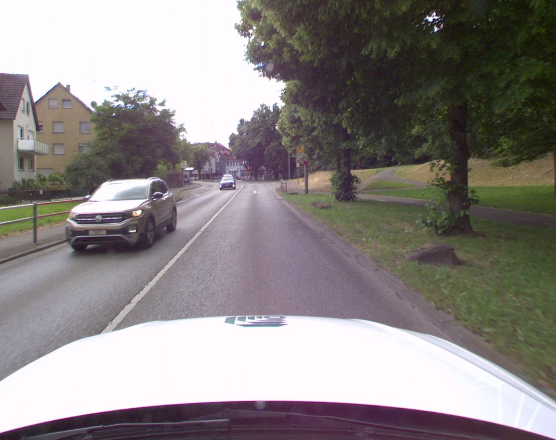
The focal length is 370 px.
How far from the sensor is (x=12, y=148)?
28.9m

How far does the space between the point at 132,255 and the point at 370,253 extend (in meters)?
4.56

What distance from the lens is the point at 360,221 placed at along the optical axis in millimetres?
11642

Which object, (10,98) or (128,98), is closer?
(128,98)

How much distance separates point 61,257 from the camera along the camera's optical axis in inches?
290

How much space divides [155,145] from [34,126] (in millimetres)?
21526

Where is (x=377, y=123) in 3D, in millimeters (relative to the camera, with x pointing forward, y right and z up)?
(12381, 3266, 3168)

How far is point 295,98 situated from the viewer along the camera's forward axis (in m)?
11.0

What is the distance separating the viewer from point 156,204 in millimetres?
8803

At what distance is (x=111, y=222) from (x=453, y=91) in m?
7.16

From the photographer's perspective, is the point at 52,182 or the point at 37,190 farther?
the point at 52,182

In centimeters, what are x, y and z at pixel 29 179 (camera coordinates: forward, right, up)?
(3028, -2142, 339)

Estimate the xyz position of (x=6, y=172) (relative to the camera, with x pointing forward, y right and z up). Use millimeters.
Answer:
(28902, -22442, 3824)

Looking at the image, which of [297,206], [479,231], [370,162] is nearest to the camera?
[479,231]

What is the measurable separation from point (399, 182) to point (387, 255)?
102ft

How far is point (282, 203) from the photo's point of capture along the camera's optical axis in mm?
20125

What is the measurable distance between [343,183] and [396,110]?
8574 millimetres

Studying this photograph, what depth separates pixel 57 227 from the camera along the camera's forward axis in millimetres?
11009

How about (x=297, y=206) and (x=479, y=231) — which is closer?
(x=479, y=231)

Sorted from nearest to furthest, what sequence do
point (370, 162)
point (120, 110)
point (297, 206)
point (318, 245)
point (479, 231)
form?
point (318, 245) < point (479, 231) < point (297, 206) < point (120, 110) < point (370, 162)

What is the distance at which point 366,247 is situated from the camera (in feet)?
23.6

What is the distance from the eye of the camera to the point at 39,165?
4083 centimetres

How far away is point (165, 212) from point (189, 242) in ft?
5.17
